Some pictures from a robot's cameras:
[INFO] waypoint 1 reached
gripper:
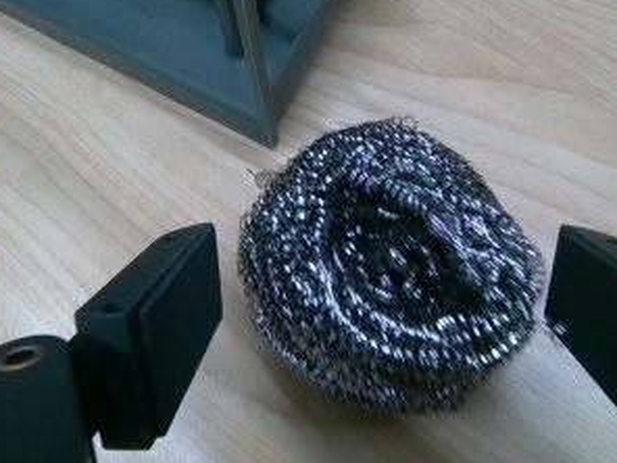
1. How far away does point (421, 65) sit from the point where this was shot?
about 15.4 centimeters
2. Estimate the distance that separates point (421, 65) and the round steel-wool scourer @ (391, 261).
about 9.0 centimeters
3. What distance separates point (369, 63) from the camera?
about 15.6 centimeters
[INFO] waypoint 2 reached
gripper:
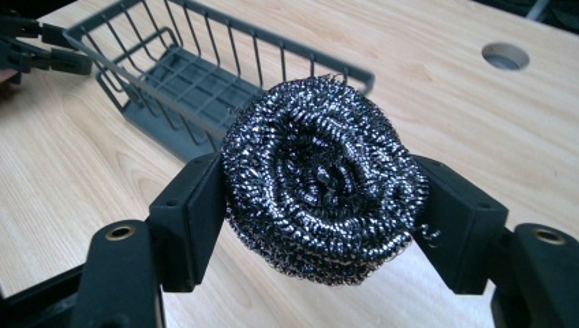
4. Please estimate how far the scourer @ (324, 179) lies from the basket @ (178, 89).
about 26.7 centimeters
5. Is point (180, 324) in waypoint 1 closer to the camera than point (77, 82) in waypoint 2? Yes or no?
yes
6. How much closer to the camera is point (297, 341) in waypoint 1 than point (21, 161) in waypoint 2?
20.2 centimeters
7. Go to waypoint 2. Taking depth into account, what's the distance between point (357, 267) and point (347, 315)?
about 15.0 centimeters
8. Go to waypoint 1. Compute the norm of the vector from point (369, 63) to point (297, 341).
about 10.5 centimeters
